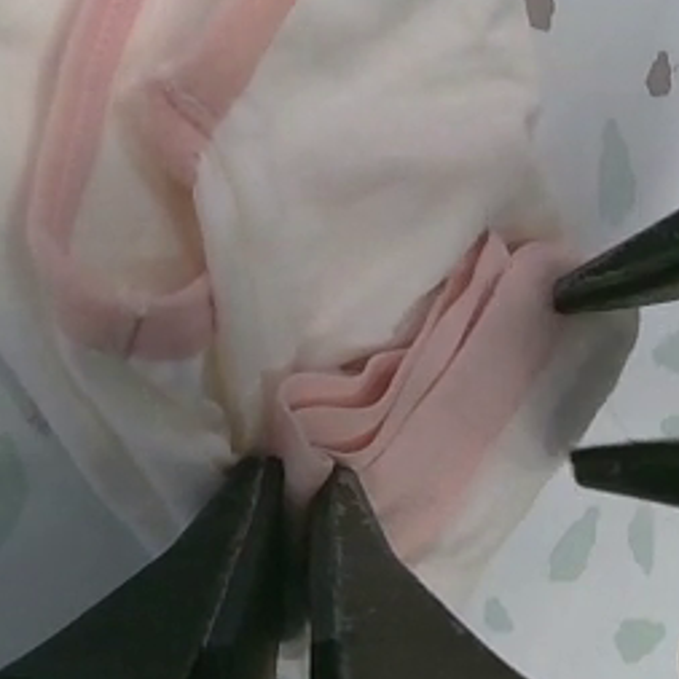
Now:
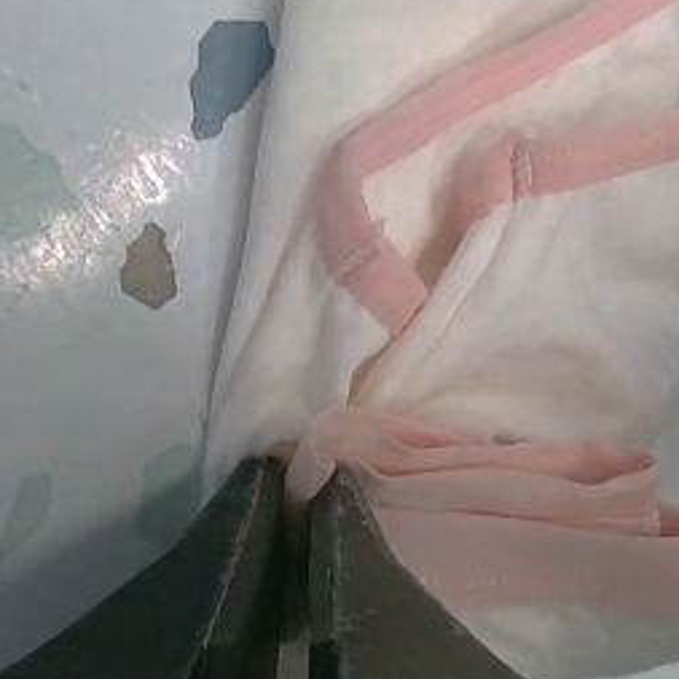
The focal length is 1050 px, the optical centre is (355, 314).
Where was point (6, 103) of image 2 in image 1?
out of view
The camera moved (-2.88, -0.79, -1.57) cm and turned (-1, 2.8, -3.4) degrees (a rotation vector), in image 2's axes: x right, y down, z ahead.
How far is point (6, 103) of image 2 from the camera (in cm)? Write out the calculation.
In image 1: out of view, so can't triangulate
Depth ≈ 12.7 cm
